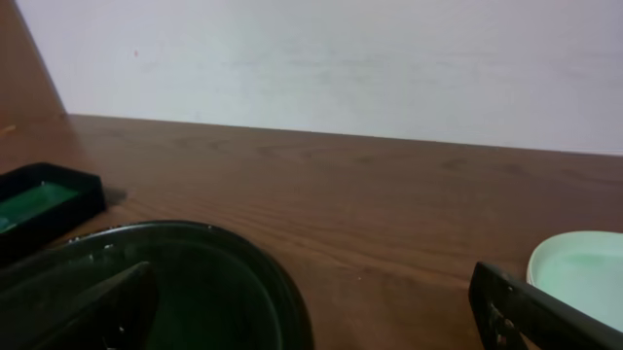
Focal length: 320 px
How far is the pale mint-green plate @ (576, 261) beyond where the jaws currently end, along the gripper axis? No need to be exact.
168 mm

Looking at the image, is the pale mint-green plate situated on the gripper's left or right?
right

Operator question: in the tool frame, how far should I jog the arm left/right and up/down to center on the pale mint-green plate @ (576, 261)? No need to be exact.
255 mm to the right and 129 mm down

